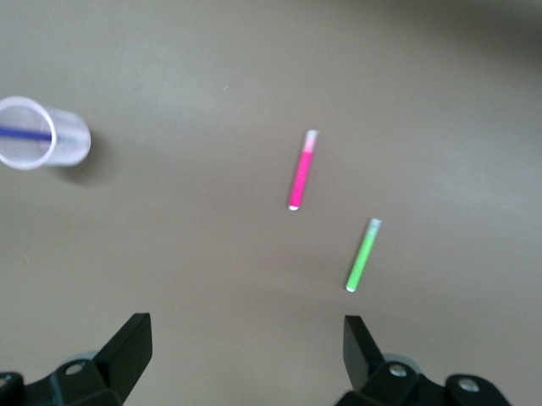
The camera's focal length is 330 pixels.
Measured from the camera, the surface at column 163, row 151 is 53.4cm away.
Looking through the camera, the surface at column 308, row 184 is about 54.7cm away.
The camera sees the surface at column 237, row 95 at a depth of 52.5cm.
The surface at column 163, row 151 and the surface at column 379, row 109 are 35.9cm apart.
